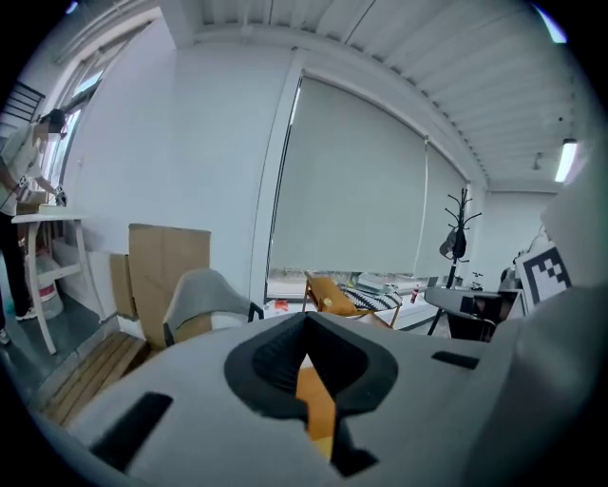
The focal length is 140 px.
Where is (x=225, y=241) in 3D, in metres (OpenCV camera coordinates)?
(-0.475, -0.024, 0.802)

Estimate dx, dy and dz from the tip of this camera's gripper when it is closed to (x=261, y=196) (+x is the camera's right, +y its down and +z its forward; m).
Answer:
(-0.258, -0.338, 0.686)

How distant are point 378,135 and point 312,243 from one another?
4.186 feet

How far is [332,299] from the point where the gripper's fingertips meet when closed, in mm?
649

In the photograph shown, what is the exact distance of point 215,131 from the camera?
67.1 cm

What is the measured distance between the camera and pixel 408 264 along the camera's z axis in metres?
1.485

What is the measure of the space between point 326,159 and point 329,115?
0.439 m

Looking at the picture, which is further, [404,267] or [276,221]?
[404,267]

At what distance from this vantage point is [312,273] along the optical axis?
46.58 inches

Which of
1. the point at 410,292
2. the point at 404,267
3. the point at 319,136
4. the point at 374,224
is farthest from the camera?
the point at 410,292

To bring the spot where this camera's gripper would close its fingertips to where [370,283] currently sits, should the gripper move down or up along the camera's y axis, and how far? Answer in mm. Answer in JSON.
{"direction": "down", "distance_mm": 183}

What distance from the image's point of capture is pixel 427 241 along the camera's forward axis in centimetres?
152.6

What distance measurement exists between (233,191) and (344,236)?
90.6 cm

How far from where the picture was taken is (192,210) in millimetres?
721

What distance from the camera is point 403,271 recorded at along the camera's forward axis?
1.473m

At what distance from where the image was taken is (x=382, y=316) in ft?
4.117

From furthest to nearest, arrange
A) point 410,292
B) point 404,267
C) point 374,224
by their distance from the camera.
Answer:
point 410,292 → point 404,267 → point 374,224

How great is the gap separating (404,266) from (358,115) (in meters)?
1.675

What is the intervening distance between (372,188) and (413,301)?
55.87 inches

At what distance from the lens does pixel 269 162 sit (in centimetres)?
77.6

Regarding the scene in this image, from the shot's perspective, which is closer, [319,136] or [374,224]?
[319,136]

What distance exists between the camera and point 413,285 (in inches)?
68.29

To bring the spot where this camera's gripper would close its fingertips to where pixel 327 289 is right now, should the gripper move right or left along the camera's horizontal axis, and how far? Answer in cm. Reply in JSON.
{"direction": "right", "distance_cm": 12.1}

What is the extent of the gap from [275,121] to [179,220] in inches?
33.80

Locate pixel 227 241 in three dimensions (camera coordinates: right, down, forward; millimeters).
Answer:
(-463, -24, 805)

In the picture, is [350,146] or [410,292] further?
[410,292]

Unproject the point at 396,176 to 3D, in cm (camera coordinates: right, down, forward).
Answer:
(94.7, -70.8, 125.1)
